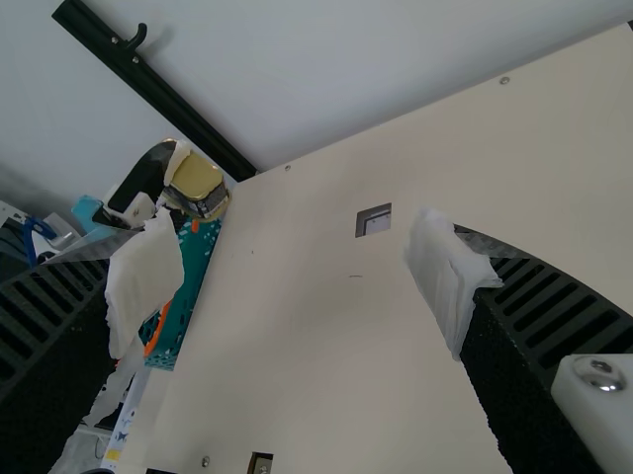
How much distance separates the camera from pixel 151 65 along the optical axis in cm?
74.9

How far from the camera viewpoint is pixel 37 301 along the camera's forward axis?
0.259ft

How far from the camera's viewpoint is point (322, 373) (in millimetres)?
517

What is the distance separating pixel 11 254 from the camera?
1064mm

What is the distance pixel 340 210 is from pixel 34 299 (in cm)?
59.3

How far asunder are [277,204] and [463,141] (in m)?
0.37

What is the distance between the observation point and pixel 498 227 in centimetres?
47.7

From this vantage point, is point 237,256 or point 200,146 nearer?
point 237,256

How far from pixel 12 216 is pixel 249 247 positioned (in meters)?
0.81

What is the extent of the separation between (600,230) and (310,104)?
21.42 inches

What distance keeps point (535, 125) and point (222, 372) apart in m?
0.59

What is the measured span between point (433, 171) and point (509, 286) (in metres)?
0.53

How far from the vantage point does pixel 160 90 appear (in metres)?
0.76

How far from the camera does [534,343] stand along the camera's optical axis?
0.07 metres

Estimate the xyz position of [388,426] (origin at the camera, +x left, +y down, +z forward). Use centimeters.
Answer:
(-7.9, 21.2, 43.2)

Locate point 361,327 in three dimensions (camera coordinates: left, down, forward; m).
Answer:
(-0.059, 0.121, 0.519)

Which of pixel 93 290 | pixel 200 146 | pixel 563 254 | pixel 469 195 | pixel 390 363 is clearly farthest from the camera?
pixel 200 146

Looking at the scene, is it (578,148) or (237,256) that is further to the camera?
(237,256)

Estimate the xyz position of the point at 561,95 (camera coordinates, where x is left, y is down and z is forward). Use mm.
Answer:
(-333, -193, 524)

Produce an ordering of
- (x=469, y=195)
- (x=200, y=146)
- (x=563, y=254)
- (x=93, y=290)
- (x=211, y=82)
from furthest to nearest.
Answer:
1. (x=200, y=146)
2. (x=211, y=82)
3. (x=469, y=195)
4. (x=563, y=254)
5. (x=93, y=290)

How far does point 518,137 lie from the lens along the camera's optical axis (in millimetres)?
529

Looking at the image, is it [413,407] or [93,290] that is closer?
[93,290]

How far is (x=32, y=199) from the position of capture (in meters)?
1.20
